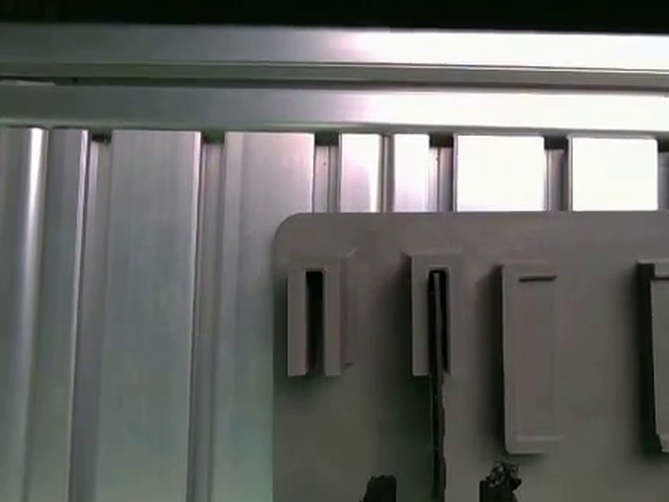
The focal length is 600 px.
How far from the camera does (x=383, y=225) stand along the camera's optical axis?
19.7cm

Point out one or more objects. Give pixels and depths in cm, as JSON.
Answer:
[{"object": "grey fixture", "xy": [586, 501], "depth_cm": 18.9}]

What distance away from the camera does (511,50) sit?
0.200 meters

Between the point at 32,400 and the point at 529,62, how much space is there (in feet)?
0.672

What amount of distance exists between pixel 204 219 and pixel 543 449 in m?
0.133

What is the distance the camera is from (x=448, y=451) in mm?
194

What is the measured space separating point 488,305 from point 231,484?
0.105 m

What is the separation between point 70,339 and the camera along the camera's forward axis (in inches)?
8.29

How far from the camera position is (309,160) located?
205 mm

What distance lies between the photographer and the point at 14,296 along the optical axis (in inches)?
8.36

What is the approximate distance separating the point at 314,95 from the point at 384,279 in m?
0.068

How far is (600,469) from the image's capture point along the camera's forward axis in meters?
0.189

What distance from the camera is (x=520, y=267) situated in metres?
0.184

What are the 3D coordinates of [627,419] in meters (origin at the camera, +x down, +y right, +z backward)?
(0.055, 0.096, -0.188)

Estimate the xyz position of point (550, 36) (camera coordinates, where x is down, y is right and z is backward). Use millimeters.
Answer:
(-74, 75, -199)
